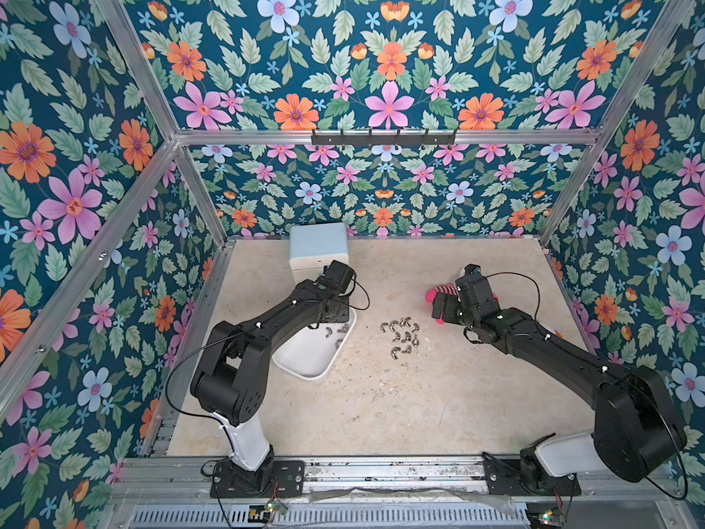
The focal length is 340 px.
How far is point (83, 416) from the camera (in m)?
0.68
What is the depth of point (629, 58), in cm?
81.1
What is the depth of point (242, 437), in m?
0.56
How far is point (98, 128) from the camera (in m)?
0.71
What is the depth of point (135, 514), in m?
0.72
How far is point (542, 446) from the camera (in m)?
0.64
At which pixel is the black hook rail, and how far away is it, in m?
(427, 138), 0.934 m
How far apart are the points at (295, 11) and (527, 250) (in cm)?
100.0
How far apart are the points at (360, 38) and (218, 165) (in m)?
0.55
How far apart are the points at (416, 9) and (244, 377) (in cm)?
80.8
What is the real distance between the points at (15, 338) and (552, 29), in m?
1.21
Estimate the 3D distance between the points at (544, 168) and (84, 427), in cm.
134.2
